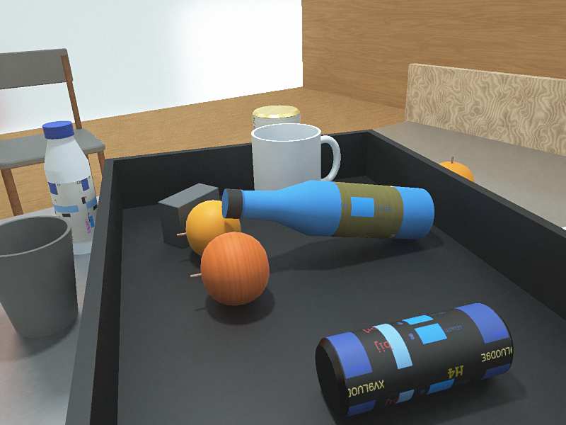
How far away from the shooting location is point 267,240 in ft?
1.854

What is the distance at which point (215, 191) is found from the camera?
58.0cm

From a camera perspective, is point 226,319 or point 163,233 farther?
point 163,233

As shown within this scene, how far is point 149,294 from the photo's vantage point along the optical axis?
46.9 centimetres

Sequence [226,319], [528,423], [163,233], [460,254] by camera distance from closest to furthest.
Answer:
1. [528,423]
2. [226,319]
3. [460,254]
4. [163,233]

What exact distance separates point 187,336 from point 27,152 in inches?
77.66

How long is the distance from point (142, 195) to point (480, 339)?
490 mm

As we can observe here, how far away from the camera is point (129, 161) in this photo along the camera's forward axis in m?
0.641

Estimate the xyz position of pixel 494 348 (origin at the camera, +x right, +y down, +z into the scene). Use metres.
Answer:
(0.147, 0.094, 0.326)

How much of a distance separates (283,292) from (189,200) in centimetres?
16.7

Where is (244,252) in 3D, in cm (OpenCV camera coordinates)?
(-3.4, 3.5, 41.6)

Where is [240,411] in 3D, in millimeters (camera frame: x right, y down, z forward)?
(-30, 141, 332)

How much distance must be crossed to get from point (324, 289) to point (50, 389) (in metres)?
0.251

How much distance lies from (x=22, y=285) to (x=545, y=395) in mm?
412

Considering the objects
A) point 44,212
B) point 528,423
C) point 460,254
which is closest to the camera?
point 528,423

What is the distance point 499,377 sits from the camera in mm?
354

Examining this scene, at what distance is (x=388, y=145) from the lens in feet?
2.202

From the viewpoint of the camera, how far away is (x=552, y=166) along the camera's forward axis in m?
0.778

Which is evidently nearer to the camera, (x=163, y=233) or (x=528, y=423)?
(x=528, y=423)

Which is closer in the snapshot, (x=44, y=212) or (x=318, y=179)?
(x=318, y=179)

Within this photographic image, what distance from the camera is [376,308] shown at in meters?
0.436

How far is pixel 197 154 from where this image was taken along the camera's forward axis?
66.4cm

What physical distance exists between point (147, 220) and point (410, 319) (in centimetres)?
40.2
